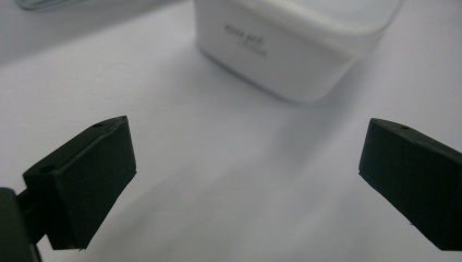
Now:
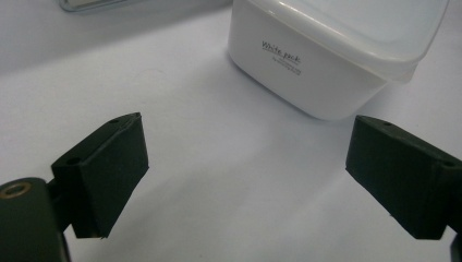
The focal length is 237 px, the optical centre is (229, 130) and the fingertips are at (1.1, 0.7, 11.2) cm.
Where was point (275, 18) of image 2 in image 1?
out of view
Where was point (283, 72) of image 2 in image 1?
[249, 56]
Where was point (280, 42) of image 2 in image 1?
[240, 23]
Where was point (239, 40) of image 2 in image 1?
[202, 27]
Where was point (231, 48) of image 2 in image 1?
[197, 36]
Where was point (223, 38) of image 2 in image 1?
[190, 28]
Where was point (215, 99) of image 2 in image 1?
[185, 91]
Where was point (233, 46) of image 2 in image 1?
[198, 34]
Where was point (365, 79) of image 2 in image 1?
[333, 54]
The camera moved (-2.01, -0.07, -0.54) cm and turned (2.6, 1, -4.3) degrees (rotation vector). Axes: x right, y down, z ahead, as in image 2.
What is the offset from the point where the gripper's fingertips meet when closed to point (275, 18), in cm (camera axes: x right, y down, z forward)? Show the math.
In image 1: out of view, so can't triangulate
Depth by eye ≈ 12.3 cm
Right of the camera = (x - centre x) · depth / focal length = (275 - 229) · 12.3 / 237 = 2.4 cm
Down from the camera = (y - centre y) · depth / focal length = (18 - 130) · 12.3 / 237 = -5.8 cm
Offset = (right, down, depth) - fingertips = (2.4, -5.8, 12.3) - (1.1, 0.7, 11.2) = (1.3, -6.5, 1.1) cm
Between the fingers? no
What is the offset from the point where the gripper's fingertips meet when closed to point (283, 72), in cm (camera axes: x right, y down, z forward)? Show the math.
In image 1: (249, 56)
Lens distortion: small
Corrected for the turn = (249, 56) rotated by (-2.6, -1, 4.3) degrees = (250, 69)
Parallax in x = 250 - 283 = -33 px
Pixels from centre = 250 - 229 = 21 px
Depth = (focal length · move right - pixels from centre · move ahead) / parallax = (237 · (-2.01) - 21 · (-0.54)) / (-33) = (-476.37 - (-11.34)) / (-33) = -465.03 / (-33) = 14.1 cm
Right of the camera = (x - centre x) · depth / focal length = (283 - 229) · 14.1 / 237 = 3.2 cm
Down from the camera = (y - centre y) · depth / focal length = (72 - 130) · 14.1 / 237 = -3.5 cm
Offset = (right, down, depth) - fingertips = (3.2, -3.5, 14.1) - (1.1, 0.7, 11.2) = (2.1, -4.2, 2.9) cm
Between the fingers? no
